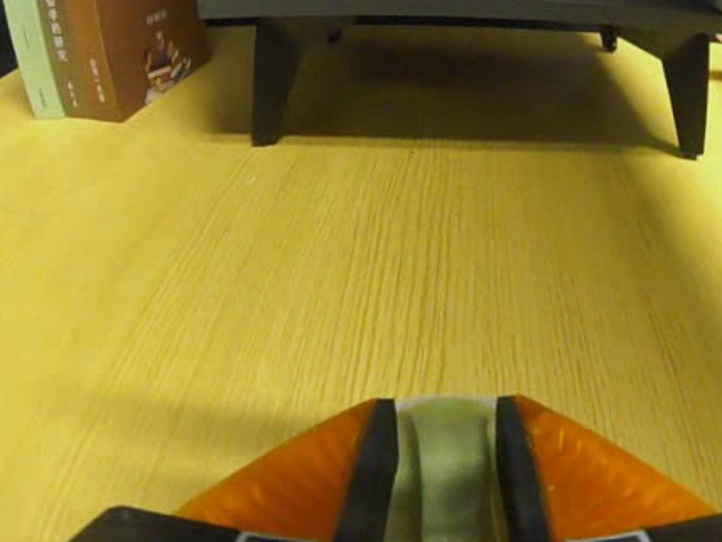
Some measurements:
the worktop at (449, 247) depth (cm) = 29.4
more distant of the point at (140, 466) / the point at (58, 168) = point at (58, 168)
the point at (26, 19) to the point at (237, 402) depth separation (cm) = 14.0
closer one (the point at (120, 463), the point at (260, 181)) = point at (120, 463)
measured depth of the point at (78, 26) (cm) = 36.6
direct distance the point at (78, 26)–the worktop at (449, 247) (cm) = 36.4
